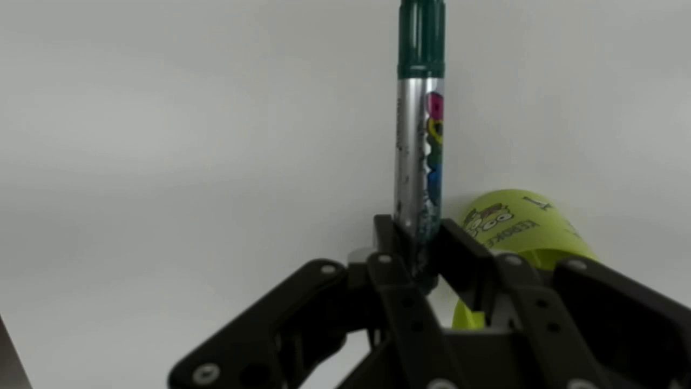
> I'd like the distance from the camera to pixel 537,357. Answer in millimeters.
78 mm
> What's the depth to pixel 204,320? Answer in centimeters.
42.7 cm
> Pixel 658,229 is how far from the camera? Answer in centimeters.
30.2 cm
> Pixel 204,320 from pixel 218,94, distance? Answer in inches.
9.6 in
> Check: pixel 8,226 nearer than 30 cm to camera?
No
